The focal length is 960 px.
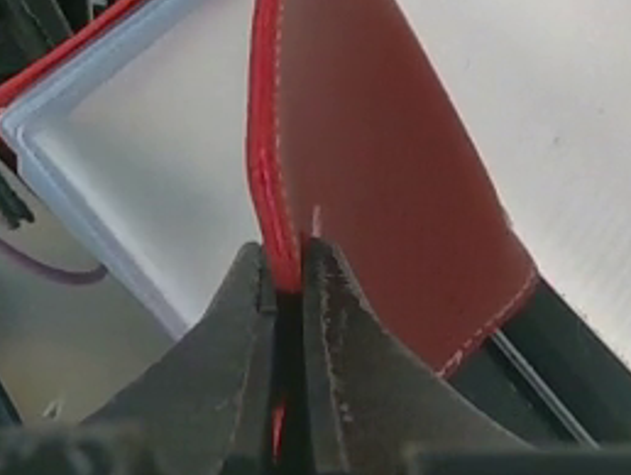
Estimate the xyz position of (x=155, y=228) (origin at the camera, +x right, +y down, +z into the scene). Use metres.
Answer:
(-0.026, -0.002, 0.154)

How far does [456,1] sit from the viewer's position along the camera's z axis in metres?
0.408

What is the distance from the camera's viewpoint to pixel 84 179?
0.518 ft

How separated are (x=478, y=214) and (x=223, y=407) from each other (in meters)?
0.112

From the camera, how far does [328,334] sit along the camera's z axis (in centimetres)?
10.5

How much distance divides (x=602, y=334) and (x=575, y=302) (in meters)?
0.016

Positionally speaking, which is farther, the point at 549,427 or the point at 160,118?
the point at 549,427

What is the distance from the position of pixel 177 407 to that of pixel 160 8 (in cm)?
8.6

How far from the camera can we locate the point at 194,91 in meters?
0.154

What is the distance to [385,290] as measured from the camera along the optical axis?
16.6cm

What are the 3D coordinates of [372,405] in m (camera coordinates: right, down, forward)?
(0.005, 0.015, 0.086)

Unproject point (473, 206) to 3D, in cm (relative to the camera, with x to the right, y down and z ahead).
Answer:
(3.1, -0.6, 18.6)

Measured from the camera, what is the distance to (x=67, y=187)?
159mm

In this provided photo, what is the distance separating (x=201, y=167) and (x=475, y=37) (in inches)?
10.61

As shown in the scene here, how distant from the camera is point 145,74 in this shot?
15.6 centimetres

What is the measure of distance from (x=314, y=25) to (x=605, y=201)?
22.4 cm

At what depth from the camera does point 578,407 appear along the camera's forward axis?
1.165 feet

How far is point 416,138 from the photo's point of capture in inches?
6.86

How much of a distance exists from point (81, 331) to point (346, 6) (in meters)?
0.494
